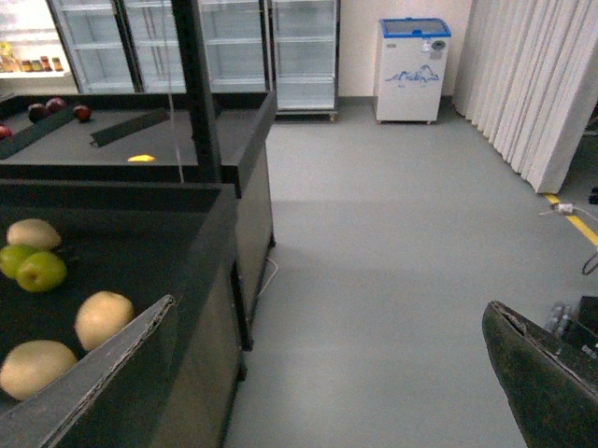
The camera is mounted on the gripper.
1. Depth estimate for the surface at [162, 343], please. In centimetres, please.
The surface at [162, 343] appears at a camera distance of 8.9 centimeters.
2. From where the camera stands, is the surface at [146, 329] or the surface at [219, 151] closer?
In the comparison between the surface at [146, 329] and the surface at [219, 151], the closer to the camera is the surface at [146, 329].
3. Depth estimate for the surface at [488, 333], please. In centimetres, please.
The depth of the surface at [488, 333] is 9.8 centimeters.
4. From the camera, how far is the surface at [150, 386], in centimetres?
From the lens, the surface at [150, 386] is about 8.5 centimeters away.
5. What distance is the surface at [157, 367] from the camera at, in centimetres?
Looking through the camera, the surface at [157, 367] is about 8.7 centimeters away.
6. Depth of the surface at [160, 345] from the viewer, in centimetres?
Seen from the camera, the surface at [160, 345] lies at a depth of 8.8 centimeters.
